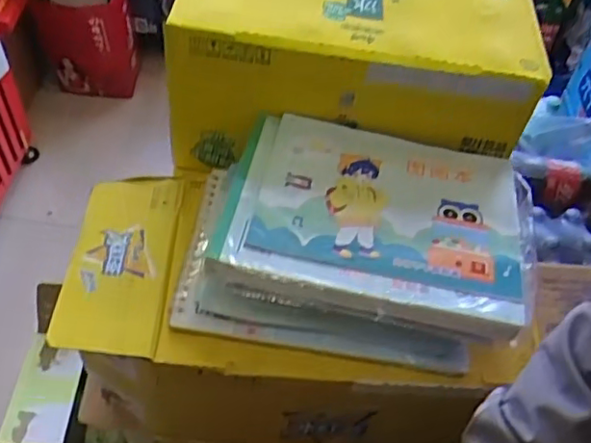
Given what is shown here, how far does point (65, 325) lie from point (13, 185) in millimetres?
1177

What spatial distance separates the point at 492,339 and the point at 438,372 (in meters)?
0.063

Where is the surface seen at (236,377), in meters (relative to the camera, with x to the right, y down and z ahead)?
(-0.057, 0.150, 0.596)

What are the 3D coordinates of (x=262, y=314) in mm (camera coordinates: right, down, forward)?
(-32, 89, 594)

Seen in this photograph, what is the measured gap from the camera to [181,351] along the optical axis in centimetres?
58.8

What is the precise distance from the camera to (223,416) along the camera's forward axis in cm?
67.6

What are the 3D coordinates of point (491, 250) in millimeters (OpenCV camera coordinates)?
(187, 28, 591)

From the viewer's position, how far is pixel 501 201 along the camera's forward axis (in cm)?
63.5

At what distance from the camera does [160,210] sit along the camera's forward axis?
696 mm

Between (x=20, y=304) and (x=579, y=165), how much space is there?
1.357 meters

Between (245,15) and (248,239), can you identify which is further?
(245,15)

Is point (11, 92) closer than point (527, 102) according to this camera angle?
No

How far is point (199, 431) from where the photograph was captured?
0.714 meters

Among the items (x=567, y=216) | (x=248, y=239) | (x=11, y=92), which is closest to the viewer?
(x=248, y=239)

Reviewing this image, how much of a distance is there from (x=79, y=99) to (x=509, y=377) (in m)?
1.637

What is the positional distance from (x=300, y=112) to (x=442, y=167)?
0.544 ft

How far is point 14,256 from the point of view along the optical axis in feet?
5.242

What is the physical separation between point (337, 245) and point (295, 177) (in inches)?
3.70

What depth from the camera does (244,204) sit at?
1.964 ft

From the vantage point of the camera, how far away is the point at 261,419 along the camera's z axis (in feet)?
2.237

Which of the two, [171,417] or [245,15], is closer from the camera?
[171,417]

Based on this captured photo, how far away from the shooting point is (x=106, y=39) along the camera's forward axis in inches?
68.57

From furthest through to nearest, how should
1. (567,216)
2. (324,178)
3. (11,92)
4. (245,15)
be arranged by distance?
(11,92), (567,216), (245,15), (324,178)
